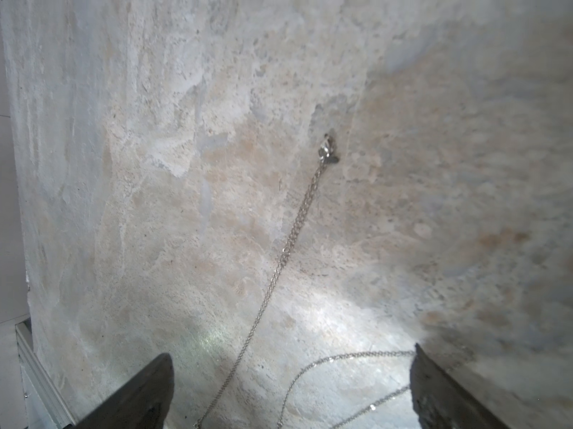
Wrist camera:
- viewer distance to the point at <115, 368>: 10in
- depth reading for the point at <267, 208>: 5in
- distance between the point at <448, 388> and the point at <115, 368>: 12in
